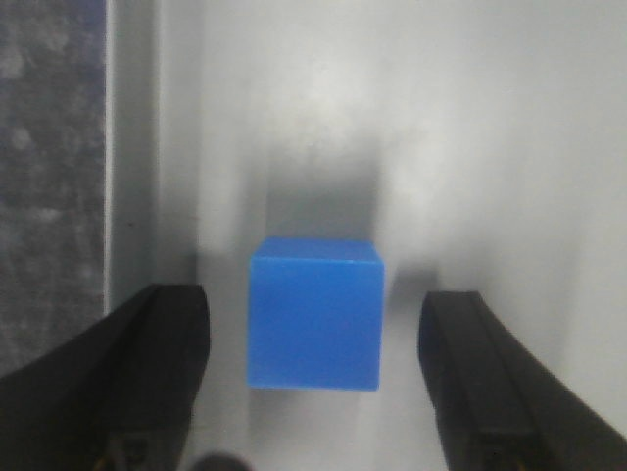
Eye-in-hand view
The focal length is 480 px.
**what's the real distance the spot at column 494, row 168 to the spot at column 262, row 444
Report lengths in cm. Tell me briefly.**
Around 12 cm, point to point.

**Need depth of the spot at column 376, row 446 from the camera. Report lengths in cm. Tell me briefly.**
Around 16 cm.

**how far away is the spot at column 27, row 57 from the camera in this shot
Report lengths in cm. Tell me briefly.**
About 16 cm.

**More than 7 cm between the camera and the spot at column 494, row 168? (yes/no)**
yes

**i need the depth for the spot at column 16, row 395
Report lengths in cm. Tell me briefly.**
Maybe 7 cm.

**How far would I have to move to get from the spot at column 16, row 395 to the spot at column 27, row 57 in a straight line? Report lengths in cm. Tell me briefly.**
About 12 cm, straight-line.

